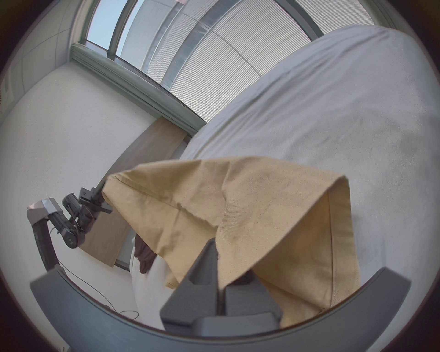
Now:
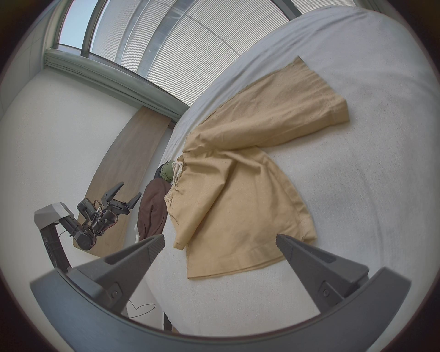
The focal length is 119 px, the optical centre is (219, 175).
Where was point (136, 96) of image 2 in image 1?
[156, 106]
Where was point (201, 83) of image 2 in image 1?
[220, 101]
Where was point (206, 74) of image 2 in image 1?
[226, 92]
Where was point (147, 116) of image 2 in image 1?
[164, 127]
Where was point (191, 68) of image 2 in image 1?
[212, 85]
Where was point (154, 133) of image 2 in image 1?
[169, 144]
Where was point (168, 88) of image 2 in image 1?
[187, 102]
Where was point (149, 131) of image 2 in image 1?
[164, 142]
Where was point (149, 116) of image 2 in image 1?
[167, 128]
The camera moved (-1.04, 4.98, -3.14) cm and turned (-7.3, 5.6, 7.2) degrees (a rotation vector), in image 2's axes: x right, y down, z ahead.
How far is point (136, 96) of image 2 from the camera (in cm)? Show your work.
Match in image 1: (156, 106)
Lens distortion: too large to triangulate
Depth by eye ≈ 96.7 cm
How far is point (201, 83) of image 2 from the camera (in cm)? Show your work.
Match in image 1: (220, 101)
Lens distortion: too large to triangulate
Depth by eye ≈ 103.2 cm
